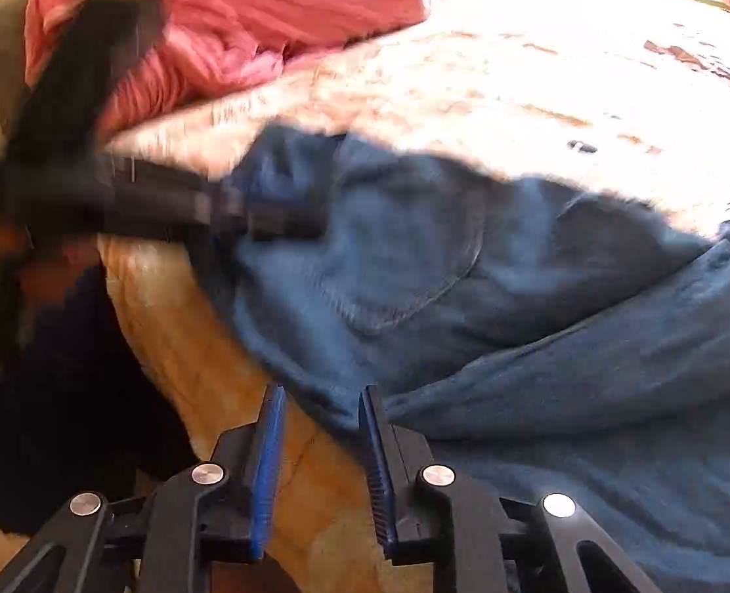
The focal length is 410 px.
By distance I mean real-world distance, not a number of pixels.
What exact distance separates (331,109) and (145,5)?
1.151 feet

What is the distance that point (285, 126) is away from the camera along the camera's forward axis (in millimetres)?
257

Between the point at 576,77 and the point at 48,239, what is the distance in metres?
0.613

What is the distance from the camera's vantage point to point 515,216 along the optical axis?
18.8 centimetres

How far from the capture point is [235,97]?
0.572 m

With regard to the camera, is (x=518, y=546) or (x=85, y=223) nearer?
(x=518, y=546)

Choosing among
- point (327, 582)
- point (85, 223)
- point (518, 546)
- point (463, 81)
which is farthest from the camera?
point (463, 81)

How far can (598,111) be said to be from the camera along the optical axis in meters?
0.361

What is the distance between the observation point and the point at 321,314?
6.69 inches

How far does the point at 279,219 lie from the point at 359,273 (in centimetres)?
4.7

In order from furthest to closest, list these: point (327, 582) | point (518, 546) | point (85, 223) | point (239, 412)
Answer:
point (239, 412) → point (327, 582) → point (85, 223) → point (518, 546)

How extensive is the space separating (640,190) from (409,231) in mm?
199

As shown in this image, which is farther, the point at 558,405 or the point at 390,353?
the point at 390,353

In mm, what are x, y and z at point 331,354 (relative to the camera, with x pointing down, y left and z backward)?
(23, 13, -158)

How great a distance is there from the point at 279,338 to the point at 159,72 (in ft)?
2.045

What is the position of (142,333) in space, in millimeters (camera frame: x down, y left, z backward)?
(25, 147, -237)

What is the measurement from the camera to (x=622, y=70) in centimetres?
48.3

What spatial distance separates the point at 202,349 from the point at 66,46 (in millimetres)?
164

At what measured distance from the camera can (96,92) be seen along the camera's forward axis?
0.107 metres

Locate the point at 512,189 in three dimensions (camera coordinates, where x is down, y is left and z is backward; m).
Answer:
(-0.055, -0.078, -0.196)

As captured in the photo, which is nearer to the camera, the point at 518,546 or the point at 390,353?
the point at 518,546

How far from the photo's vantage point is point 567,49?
576 millimetres

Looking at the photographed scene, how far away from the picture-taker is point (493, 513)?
6.9 cm
